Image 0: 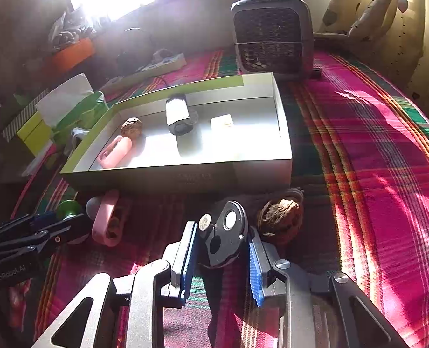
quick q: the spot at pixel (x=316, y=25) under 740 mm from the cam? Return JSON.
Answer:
{"value": true}
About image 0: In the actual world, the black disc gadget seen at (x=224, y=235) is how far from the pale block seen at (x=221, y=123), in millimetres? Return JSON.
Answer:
{"value_mm": 104}
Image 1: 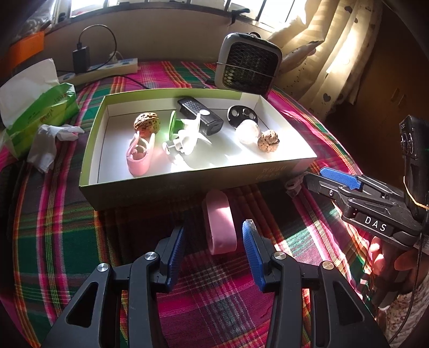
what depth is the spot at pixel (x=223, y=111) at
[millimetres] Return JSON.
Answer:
{"value_mm": 241}
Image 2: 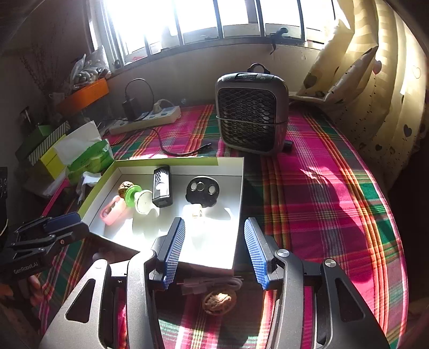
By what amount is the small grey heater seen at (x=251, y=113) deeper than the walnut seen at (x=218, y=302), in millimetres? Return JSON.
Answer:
{"value_mm": 110}
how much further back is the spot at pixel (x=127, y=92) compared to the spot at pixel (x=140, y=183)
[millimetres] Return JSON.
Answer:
{"value_mm": 281}
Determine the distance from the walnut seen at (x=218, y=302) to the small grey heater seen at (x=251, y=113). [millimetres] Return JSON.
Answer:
{"value_mm": 231}
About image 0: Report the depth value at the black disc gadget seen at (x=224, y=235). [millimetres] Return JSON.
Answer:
{"value_mm": 104}
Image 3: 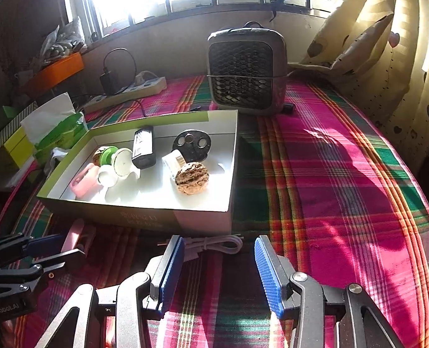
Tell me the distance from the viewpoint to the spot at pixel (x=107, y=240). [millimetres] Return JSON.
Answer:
{"value_mm": 156}
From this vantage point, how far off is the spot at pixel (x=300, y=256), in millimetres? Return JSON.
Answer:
{"value_mm": 125}
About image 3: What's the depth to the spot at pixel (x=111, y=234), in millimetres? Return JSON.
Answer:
{"value_mm": 160}
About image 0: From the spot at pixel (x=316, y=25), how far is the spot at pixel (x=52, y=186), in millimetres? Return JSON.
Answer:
{"value_mm": 682}
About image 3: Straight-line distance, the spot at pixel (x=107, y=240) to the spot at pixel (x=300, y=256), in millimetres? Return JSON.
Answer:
{"value_mm": 171}
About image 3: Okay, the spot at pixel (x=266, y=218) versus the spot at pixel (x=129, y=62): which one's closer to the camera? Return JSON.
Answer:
{"value": "spot at pixel (x=266, y=218)"}
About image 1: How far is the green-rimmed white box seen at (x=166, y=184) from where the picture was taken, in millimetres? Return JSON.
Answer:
{"value_mm": 116}
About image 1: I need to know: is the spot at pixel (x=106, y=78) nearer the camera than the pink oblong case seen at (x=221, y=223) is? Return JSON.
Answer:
{"value": false}
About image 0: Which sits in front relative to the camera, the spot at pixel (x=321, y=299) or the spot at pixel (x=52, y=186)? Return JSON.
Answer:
{"value": "spot at pixel (x=321, y=299)"}
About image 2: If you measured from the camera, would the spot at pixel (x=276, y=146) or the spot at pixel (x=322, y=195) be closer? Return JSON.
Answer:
{"value": "spot at pixel (x=322, y=195)"}
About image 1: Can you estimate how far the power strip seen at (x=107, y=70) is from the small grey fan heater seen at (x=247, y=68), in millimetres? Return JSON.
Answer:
{"value_mm": 313}
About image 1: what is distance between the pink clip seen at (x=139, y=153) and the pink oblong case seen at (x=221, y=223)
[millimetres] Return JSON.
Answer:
{"value_mm": 95}
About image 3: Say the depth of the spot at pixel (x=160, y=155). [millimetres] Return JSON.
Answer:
{"value_mm": 234}
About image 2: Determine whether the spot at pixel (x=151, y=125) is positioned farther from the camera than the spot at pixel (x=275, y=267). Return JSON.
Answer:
{"value": true}
